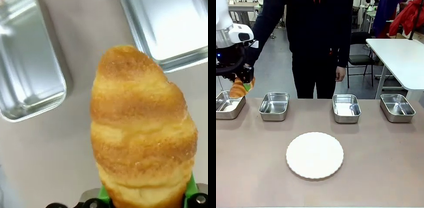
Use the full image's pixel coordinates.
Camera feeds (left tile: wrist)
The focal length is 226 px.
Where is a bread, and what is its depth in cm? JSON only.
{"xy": [142, 141], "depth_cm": 10.3}
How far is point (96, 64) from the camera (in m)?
0.344
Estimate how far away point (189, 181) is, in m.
0.119
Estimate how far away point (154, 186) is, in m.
0.105
